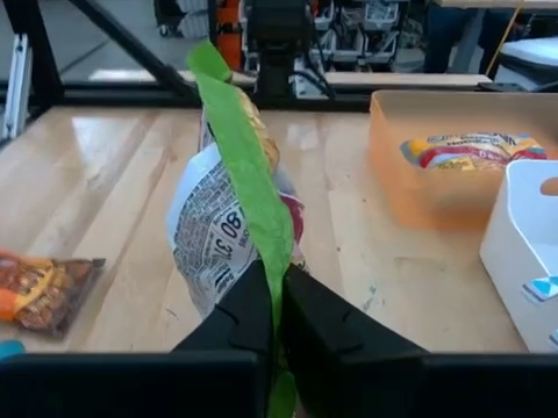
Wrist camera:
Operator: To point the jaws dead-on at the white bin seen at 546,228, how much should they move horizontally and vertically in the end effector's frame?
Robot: 25.3 cm right and 6.9 cm down.
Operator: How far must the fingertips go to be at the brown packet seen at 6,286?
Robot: ~25.0 cm.
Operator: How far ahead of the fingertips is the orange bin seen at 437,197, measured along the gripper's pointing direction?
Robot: ~21.7 cm.
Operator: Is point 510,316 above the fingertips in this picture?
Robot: No.
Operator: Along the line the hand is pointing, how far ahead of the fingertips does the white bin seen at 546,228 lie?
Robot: ~19.5 cm.
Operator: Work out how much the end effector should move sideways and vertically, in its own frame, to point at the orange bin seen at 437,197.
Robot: 16.7 cm right and 5.0 cm down.
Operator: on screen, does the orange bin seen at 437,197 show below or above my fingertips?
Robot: Above.
